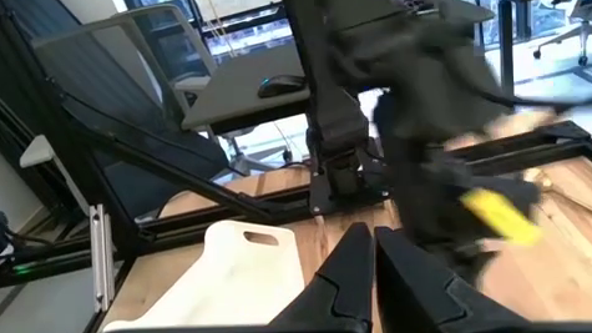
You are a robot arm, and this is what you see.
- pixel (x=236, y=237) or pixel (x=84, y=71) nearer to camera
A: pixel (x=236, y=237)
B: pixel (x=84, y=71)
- A
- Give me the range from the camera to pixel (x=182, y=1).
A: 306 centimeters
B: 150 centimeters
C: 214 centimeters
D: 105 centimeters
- A
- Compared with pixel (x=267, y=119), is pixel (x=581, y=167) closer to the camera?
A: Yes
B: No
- A
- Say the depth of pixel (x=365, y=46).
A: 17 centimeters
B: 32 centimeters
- B
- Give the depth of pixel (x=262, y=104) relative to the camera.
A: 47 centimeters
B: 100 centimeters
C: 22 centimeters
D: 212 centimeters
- B
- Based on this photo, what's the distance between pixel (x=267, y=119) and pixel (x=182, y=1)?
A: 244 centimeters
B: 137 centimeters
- A
